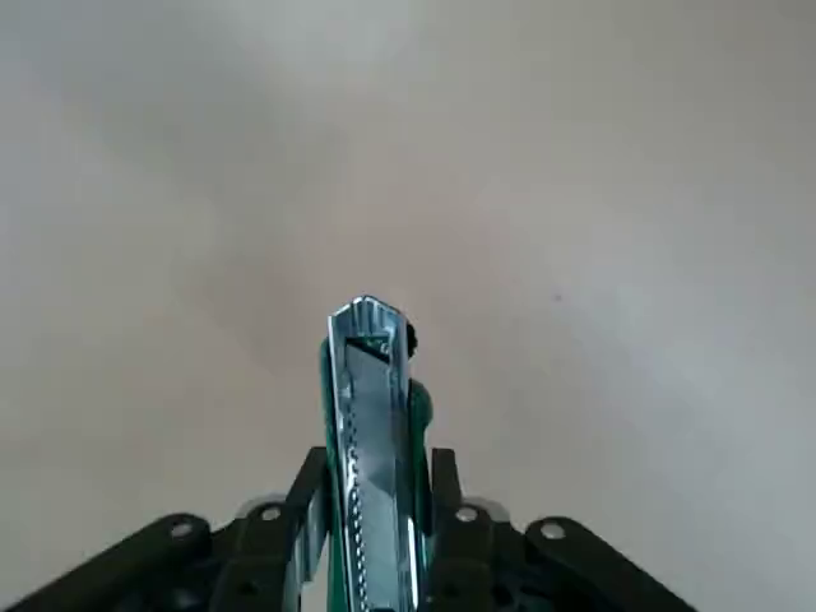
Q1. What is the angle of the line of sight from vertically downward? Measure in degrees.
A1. 18°.

